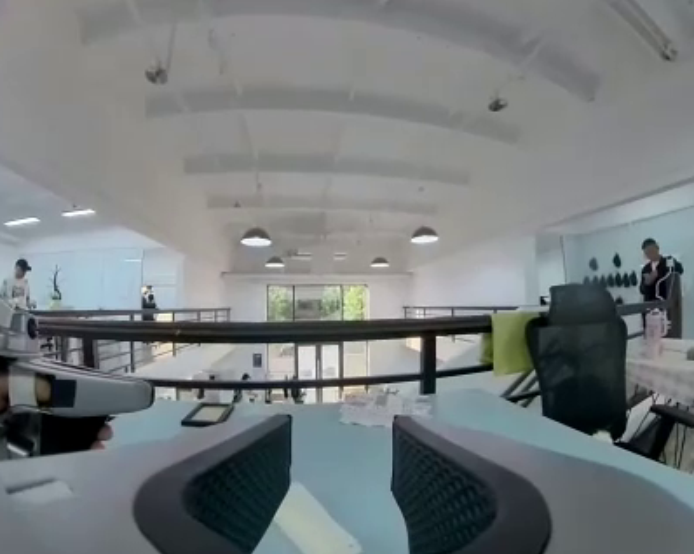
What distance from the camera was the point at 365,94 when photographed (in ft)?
10.175

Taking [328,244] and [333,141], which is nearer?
[333,141]

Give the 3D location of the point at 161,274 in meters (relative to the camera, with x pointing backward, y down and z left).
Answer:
(-4.841, -0.081, 3.900)

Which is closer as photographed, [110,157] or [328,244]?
[110,157]

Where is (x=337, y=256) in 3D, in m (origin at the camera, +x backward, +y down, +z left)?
(-6.830, -0.526, 0.249)

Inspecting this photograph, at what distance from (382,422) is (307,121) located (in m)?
4.015

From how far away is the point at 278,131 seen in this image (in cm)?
373.5

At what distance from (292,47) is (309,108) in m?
0.863

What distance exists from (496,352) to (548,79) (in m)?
3.430

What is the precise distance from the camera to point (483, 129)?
3.498 metres

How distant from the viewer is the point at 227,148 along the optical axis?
3.988 metres

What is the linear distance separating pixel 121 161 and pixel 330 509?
438.4cm

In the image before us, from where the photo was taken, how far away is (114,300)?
163.47 inches

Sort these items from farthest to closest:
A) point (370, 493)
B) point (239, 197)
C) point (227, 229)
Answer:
1. point (227, 229)
2. point (239, 197)
3. point (370, 493)

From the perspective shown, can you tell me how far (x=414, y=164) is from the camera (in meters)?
4.613

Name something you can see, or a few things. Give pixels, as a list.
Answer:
- glasses case [309,528]

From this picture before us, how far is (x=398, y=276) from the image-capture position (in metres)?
6.709

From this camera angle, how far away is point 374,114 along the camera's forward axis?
3.268 meters
